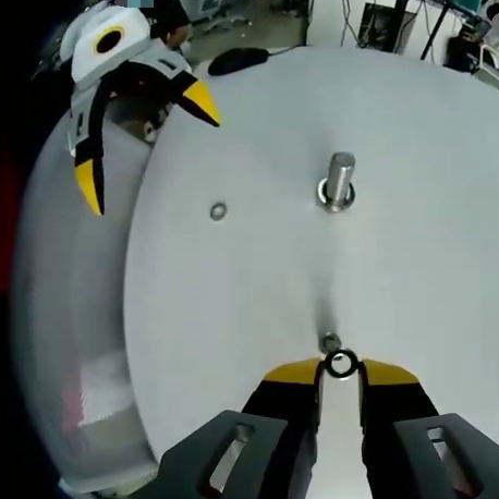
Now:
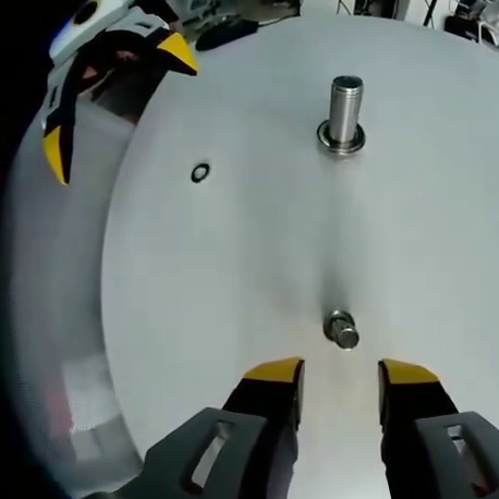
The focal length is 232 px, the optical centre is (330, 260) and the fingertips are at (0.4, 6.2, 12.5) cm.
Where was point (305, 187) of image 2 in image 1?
[305, 236]
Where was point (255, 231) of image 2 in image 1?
[265, 268]
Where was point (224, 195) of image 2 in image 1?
[238, 234]
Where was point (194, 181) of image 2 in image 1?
[212, 219]
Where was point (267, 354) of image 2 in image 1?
[273, 361]
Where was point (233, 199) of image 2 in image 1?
[247, 240]
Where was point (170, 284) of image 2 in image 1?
[192, 304]
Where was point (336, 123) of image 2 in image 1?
[332, 185]
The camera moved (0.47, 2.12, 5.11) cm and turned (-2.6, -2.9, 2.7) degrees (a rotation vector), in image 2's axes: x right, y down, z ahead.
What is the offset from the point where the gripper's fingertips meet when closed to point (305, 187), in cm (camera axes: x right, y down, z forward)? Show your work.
Match in image 1: (305, 236)
Lens distortion: too large to triangulate
Estimated depth ≈ 16.3 cm
Right of the camera ≈ -1.8 cm
Down from the camera ≈ -5.3 cm
Offset = (right, down, depth) - fingertips = (-1.8, -5.3, 16.3) - (0.4, 6.2, 12.5) = (-2.2, -11.5, 3.8) cm
Would the fingertips close on that exact spot? no
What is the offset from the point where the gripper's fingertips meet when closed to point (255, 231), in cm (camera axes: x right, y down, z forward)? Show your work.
Match in image 1: (265, 268)
Lens distortion: too large to triangulate
Estimated depth ≈ 15.5 cm
Right of the camera ≈ -5.2 cm
Down from the camera ≈ -2.0 cm
Offset = (right, down, depth) - fingertips = (-5.2, -2.0, 15.5) - (0.4, 6.2, 12.5) = (-5.6, -8.2, 3.0) cm
Would the fingertips close on that exact spot? no
